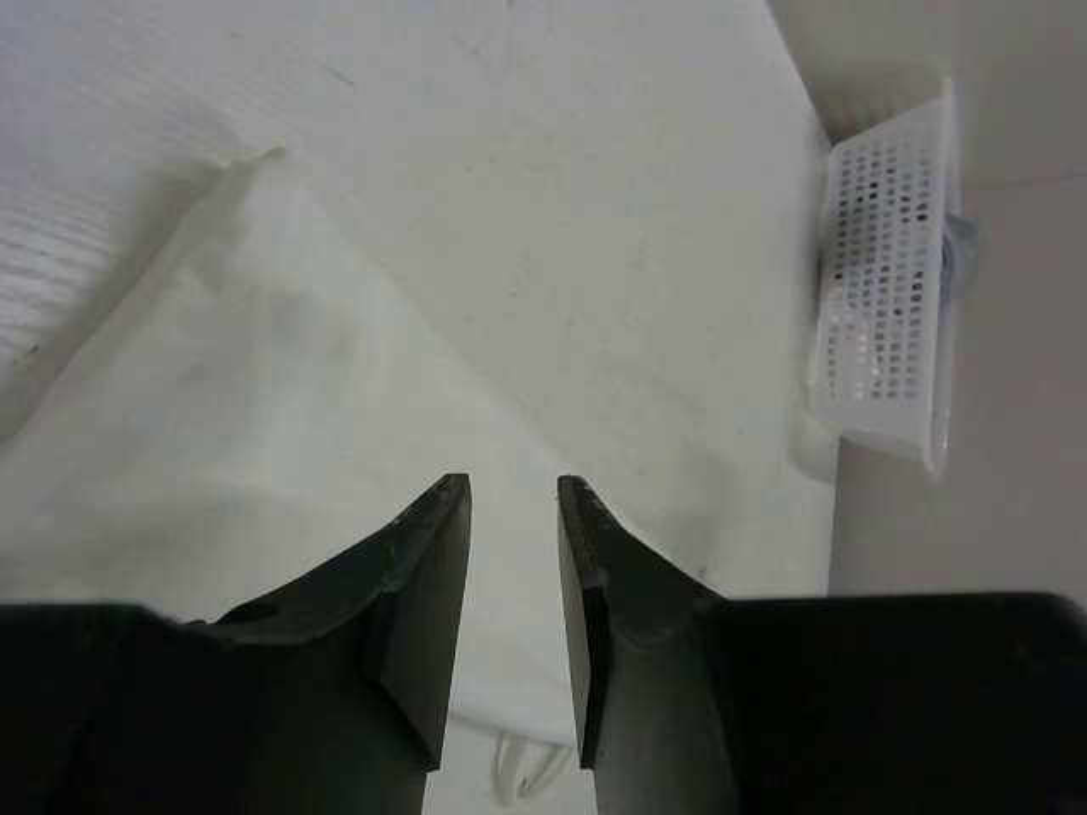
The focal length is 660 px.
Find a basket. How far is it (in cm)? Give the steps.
Pixel: (880, 348)
Edges: (823, 274), (940, 280)
Size in the image = sqrt((940 - 823)^2 + (280 - 274)^2) = 117 px
Physical size ≈ 10.3 cm
Distance = focal length * physical size / size in the image = 660 * 10.3 / 117 = 58.1 cm
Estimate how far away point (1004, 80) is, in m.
0.584
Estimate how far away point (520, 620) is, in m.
0.277
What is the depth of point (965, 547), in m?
0.712
